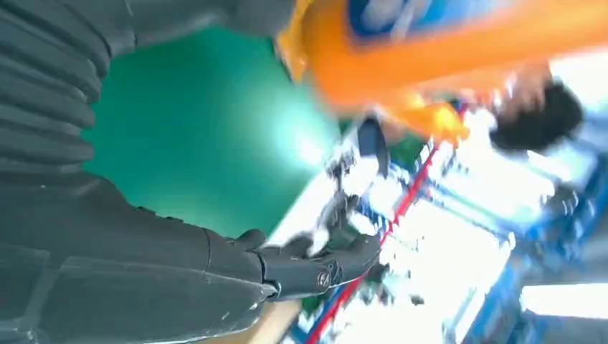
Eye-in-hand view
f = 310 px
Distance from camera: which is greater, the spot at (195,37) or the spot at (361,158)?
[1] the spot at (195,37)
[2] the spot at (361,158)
2
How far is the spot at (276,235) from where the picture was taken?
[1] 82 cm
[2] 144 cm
1
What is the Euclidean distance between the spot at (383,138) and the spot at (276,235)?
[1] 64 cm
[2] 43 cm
2
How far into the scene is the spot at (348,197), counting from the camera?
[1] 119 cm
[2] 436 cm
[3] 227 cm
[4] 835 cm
1
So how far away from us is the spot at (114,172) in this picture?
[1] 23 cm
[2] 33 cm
2
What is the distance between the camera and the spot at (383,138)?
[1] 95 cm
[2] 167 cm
1
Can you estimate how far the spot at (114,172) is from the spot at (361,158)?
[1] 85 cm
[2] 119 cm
1
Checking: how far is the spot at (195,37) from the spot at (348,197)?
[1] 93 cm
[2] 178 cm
1
